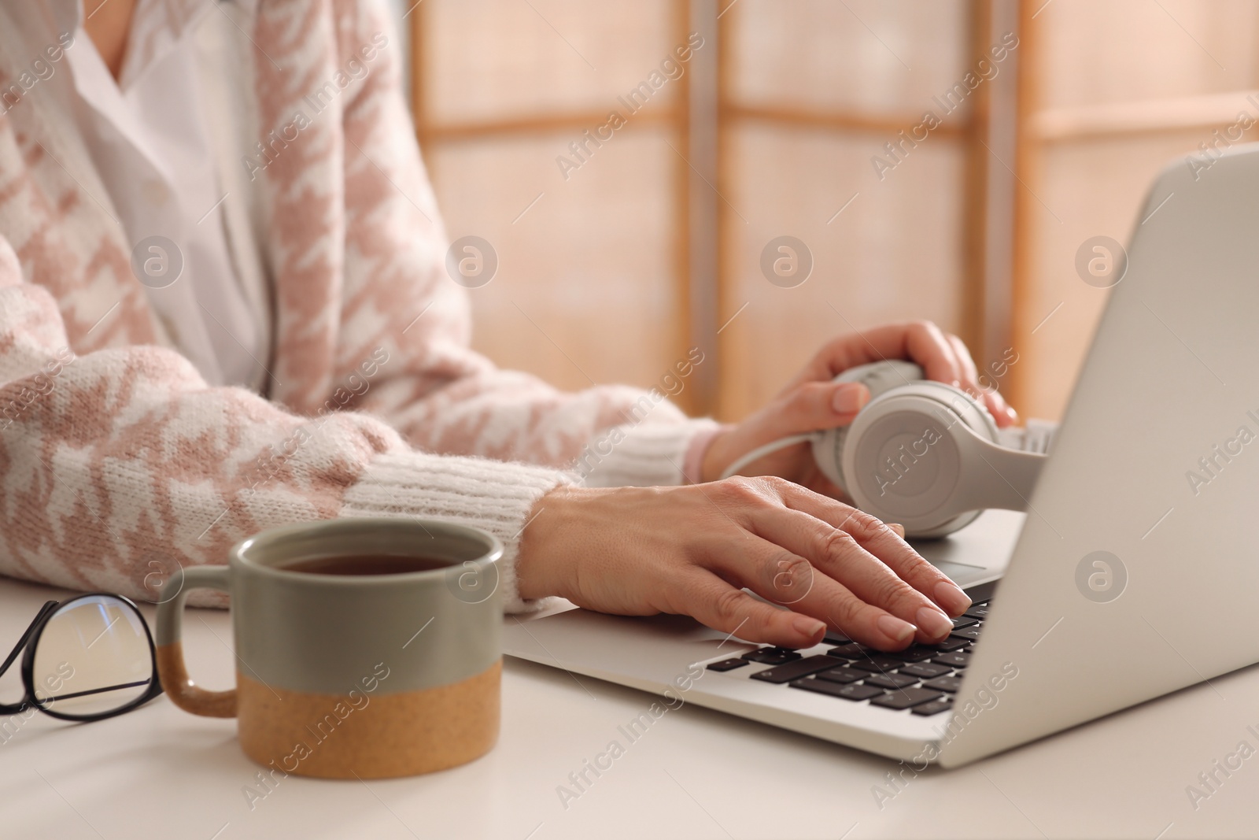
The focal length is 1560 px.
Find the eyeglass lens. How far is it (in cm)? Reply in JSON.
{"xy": [92, 657], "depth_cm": 56.5}
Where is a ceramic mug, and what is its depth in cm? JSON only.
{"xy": [354, 648], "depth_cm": 48.8}
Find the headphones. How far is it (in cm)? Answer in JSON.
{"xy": [918, 453], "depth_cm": 74.3}
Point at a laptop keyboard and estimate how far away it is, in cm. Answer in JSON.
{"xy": [874, 667], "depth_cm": 56.0}
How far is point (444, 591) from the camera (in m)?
0.494
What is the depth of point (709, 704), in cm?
54.5
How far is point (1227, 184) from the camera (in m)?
0.492
